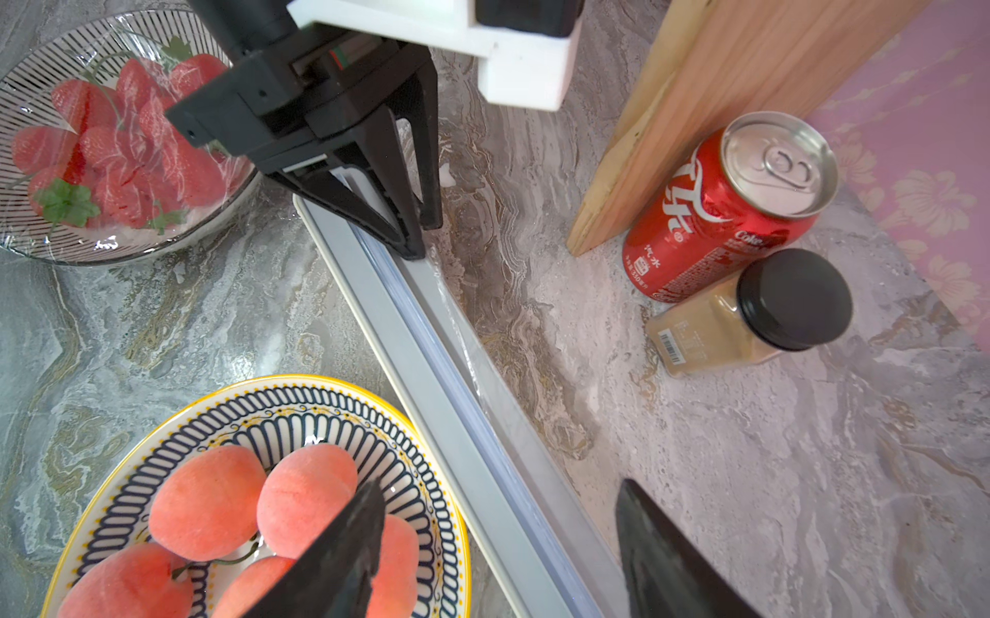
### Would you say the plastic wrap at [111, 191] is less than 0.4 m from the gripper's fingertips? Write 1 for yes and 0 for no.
1

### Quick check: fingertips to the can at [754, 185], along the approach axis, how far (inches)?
4.0 in.

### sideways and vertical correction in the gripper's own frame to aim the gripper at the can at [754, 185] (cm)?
11.6 cm to the right and 6.2 cm up.

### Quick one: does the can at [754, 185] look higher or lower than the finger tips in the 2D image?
Higher.

